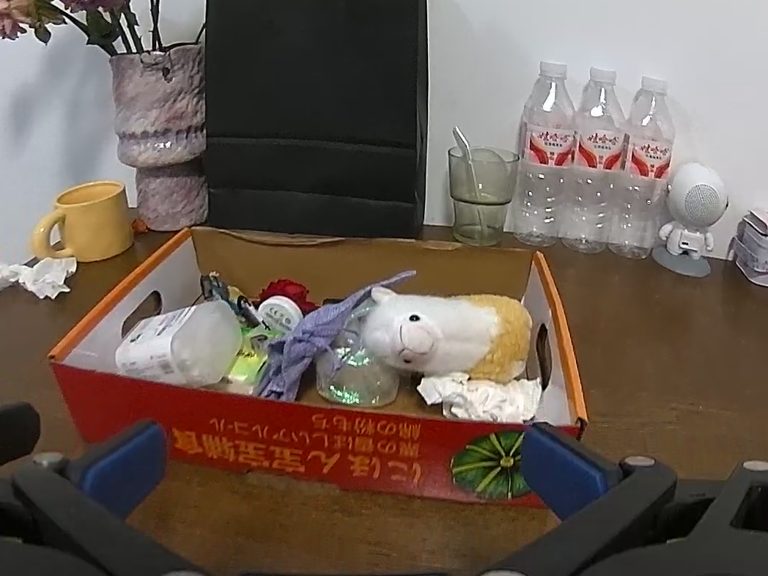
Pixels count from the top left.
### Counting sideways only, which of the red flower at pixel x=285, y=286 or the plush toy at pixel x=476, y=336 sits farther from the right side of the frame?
The red flower

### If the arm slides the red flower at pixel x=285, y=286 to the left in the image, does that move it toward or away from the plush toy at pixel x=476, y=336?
Away from

